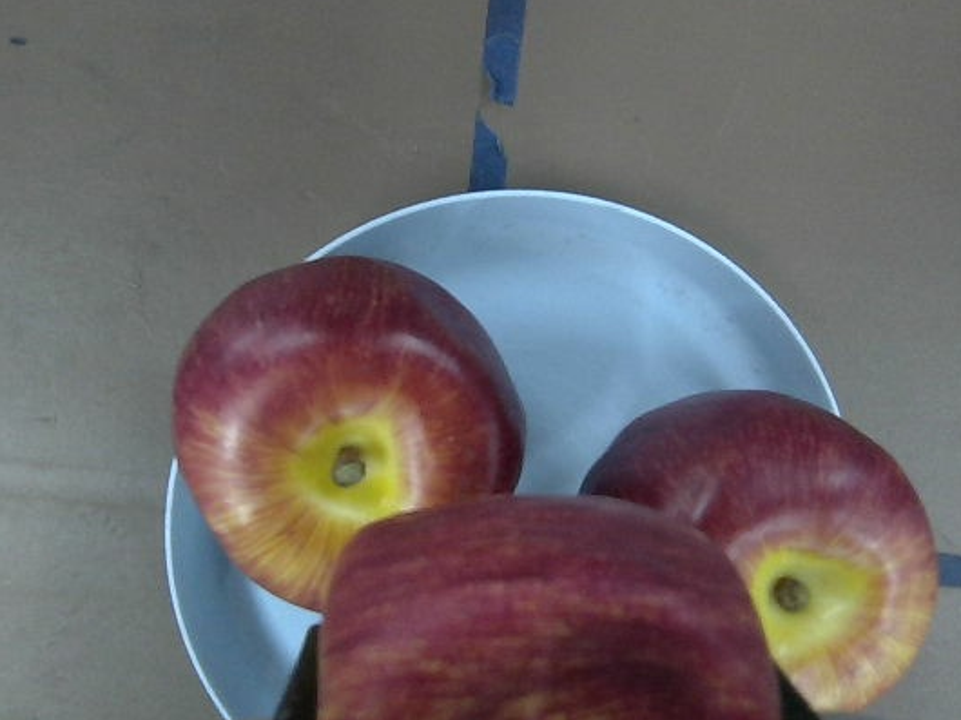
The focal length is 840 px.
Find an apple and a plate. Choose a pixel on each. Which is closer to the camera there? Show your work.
Apple: pixel (345, 398), depth ≈ 16.4 cm
Plate: pixel (615, 316), depth ≈ 23.3 cm
Compare the depths: 16.4 < 23.3
Closer: apple
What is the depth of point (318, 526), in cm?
16.7
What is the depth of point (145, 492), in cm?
23.7
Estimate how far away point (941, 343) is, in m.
0.240
